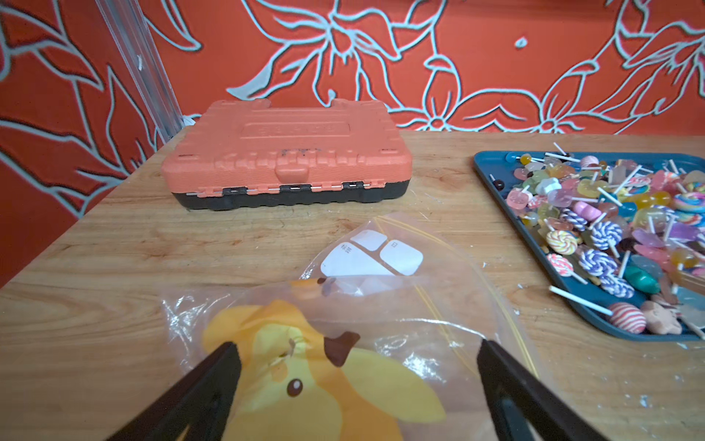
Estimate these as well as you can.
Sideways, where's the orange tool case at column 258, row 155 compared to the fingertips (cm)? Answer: left: 10.3 cm
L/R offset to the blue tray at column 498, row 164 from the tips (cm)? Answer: right: 21.5 cm
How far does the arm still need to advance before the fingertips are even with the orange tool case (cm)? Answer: 19.5 cm
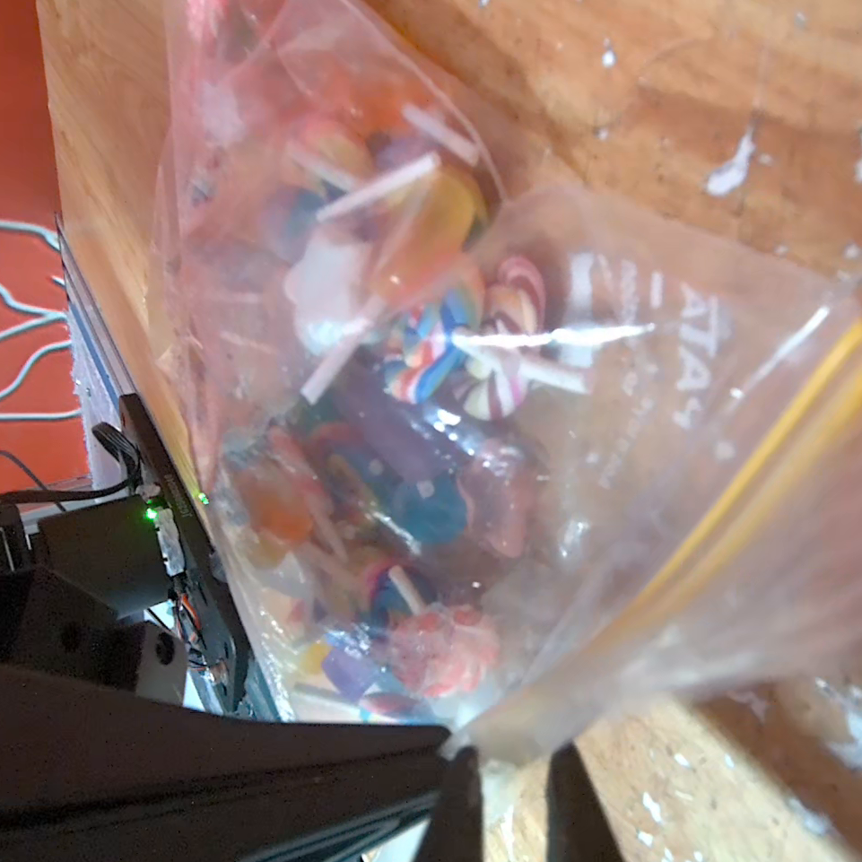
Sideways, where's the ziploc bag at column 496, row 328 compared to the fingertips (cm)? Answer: left: 0.5 cm
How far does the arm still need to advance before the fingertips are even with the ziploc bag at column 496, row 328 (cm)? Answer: 4.1 cm
